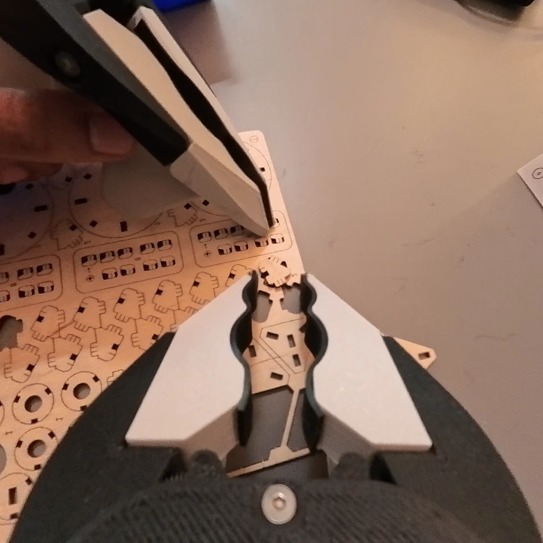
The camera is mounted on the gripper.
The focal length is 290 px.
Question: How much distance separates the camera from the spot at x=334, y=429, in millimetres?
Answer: 64 millimetres

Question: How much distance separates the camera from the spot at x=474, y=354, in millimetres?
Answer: 151 millimetres

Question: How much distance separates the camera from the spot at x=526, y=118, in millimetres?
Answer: 213 millimetres

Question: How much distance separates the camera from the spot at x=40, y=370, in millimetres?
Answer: 139 millimetres

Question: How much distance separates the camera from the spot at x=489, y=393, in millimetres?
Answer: 144 millimetres

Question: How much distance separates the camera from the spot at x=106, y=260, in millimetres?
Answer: 160 millimetres

